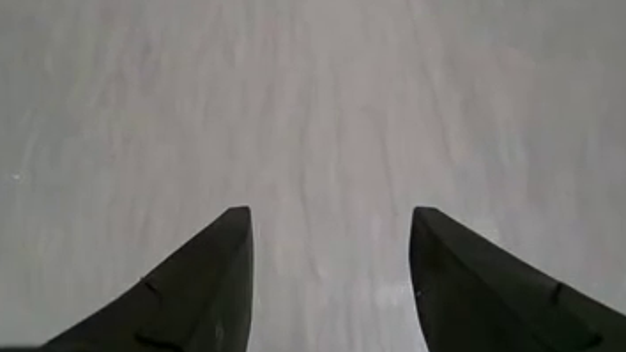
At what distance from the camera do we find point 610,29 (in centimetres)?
23.8

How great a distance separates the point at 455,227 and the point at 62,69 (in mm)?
179

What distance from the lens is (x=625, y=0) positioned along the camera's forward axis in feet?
0.802

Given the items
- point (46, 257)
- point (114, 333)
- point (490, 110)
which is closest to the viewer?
point (114, 333)

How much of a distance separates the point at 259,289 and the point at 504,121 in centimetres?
11.0

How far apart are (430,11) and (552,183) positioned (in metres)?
0.085

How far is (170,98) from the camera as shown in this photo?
0.706ft

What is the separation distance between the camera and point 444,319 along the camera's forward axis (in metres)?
0.090

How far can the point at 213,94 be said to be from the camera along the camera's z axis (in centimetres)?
21.7

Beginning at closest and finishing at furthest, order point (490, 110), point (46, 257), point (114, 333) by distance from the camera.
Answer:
point (114, 333) < point (46, 257) < point (490, 110)

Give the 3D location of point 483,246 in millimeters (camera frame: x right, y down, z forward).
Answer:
(26, 11, 90)

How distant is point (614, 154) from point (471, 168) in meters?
0.053

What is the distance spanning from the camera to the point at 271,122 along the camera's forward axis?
0.212 meters

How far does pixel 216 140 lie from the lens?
0.208m

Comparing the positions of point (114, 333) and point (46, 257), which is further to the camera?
point (46, 257)

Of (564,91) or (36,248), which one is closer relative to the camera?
(36,248)

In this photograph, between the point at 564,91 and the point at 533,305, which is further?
the point at 564,91

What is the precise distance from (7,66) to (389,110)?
0.152 meters

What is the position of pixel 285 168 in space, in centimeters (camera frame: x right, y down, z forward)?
(-1.0, -0.3, 20.5)

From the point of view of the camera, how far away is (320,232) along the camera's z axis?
19.5cm

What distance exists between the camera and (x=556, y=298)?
0.074 metres

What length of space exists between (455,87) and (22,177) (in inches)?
6.45

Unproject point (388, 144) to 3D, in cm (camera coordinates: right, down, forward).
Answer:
(2.7, -1.2, 21.0)
